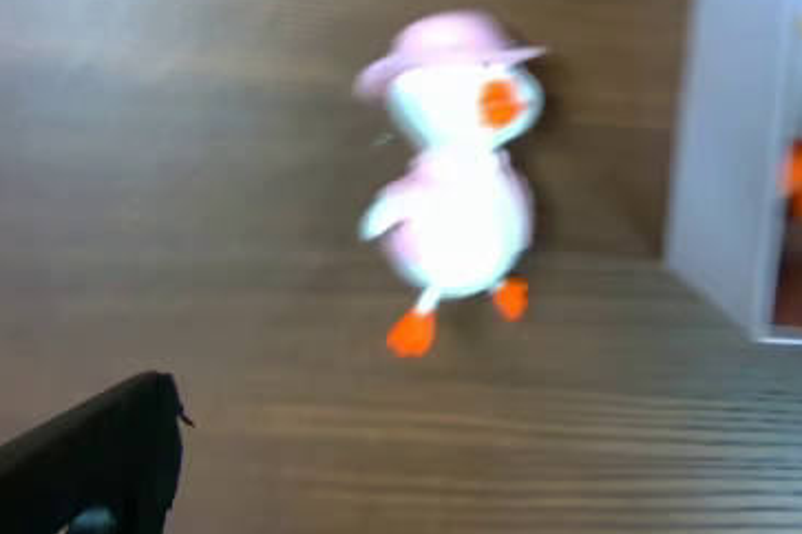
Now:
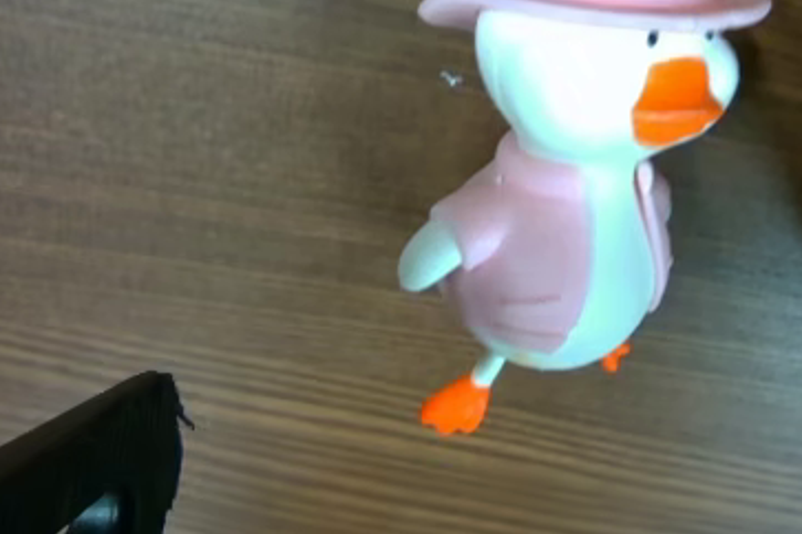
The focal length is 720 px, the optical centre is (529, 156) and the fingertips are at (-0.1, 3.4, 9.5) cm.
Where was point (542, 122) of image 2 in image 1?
[429, 128]
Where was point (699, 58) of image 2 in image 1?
[508, 80]
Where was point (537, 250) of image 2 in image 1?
[443, 205]
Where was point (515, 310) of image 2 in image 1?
[436, 243]
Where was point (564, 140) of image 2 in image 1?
[441, 132]
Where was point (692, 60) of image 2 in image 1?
[504, 81]
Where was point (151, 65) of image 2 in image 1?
[194, 160]
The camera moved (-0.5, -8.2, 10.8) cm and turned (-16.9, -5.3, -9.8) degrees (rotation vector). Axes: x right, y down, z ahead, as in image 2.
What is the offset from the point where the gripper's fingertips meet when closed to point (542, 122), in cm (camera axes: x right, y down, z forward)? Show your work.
In image 1: (429, 128)
Lens distortion: small
Corrected for the turn = (429, 128) rotated by (16.9, 5.3, 9.8) degrees = (518, -104)
Parallax in y = -104 - 122 = -226 px
Pixels from centre = -104 - 156 = -260 px
Depth = (focal length × move down - pixels from centre × move ahead) / parallax = (720 × (-8.2) - (-260) × 10.8) / (-226) = (-5904 - (-2808)) / (-226) = -3096 / (-226) = 13.7 cm
Right of the camera = (x - centre x) × depth / focal length = (542 - 529) × 13.7 / 720 = 0.2 cm
Down from the camera = (y - centre y) × depth / focal length = (122 - 156) × 13.7 / 720 = -0.6 cm
From the fingertips = (right, down, depth) - fingertips = (0.2, -0.6, 13.7) - (-0.1, 3.4, 9.5) = (0.3, -4.0, 4.2) cm
Between the fingers? no
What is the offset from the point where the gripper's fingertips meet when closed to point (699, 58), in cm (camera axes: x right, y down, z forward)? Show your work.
In image 1: (508, 80)
Lens distortion: small
Corrected for the turn = (508, 80) rotated by (16.9, 5.3, 9.8) degrees = (609, -145)
Parallax in y = -145 - 58 = -203 px
Pixels from centre = -145 - 156 = -301 px
Depth = (focal length × move down - pixels from centre × move ahead) / parallax = (720 × (-8.2) - (-301) × 10.8) / (-203) = (-5904 - (-3250.8)) / (-203) = -2653.2 / (-203) = 13.1 cm
Right of the camera = (x - centre x) × depth / focal length = (699 - 529) × 13.1 / 720 = 3.1 cm
Down from the camera = (y - centre y) × depth / focal length = (58 - 156) × 13.1 / 720 = -1.8 cm
From the fingertips = (right, down, depth) - fingertips = (3.1, -1.8, 13.1) - (-0.1, 3.4, 9.5) = (3.2, -5.2, 3.6) cm
Between the fingers? no
